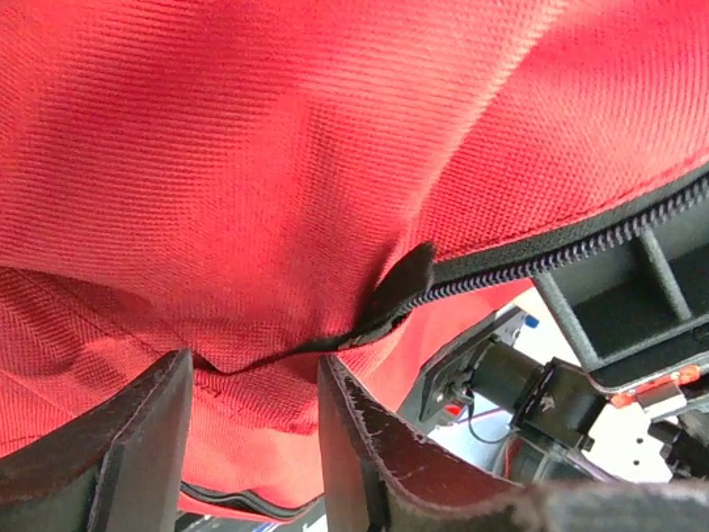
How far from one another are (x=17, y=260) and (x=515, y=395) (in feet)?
1.81

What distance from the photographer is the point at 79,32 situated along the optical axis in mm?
90

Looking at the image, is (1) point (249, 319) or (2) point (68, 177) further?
(1) point (249, 319)

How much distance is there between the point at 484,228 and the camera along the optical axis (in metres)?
0.13

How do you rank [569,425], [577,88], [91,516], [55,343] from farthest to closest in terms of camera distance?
[569,425], [55,343], [577,88], [91,516]

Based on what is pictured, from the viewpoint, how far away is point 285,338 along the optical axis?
0.479 feet

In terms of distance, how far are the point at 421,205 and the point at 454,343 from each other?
0.46 m

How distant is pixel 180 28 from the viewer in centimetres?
9.6

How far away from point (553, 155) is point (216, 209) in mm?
67

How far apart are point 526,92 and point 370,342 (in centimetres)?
6.9

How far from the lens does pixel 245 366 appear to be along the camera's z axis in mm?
148

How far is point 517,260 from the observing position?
0.414 ft

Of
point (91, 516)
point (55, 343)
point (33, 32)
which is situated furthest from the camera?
point (55, 343)

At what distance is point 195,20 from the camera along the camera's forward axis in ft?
0.32

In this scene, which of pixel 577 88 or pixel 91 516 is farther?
pixel 577 88

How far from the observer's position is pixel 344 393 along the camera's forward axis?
0.361ft

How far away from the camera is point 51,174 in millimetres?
102

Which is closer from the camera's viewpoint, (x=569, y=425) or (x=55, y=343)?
(x=55, y=343)

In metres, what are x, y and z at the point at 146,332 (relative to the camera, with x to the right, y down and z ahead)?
(-0.054, 0.017, 0.141)

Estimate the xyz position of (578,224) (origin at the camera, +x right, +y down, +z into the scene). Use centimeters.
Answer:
(4.4, -0.8, 12.0)

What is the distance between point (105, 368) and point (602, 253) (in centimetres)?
12.4

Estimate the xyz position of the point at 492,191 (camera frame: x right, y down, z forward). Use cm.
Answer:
(2.8, -1.5, 12.1)

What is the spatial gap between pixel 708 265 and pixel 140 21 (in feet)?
0.44
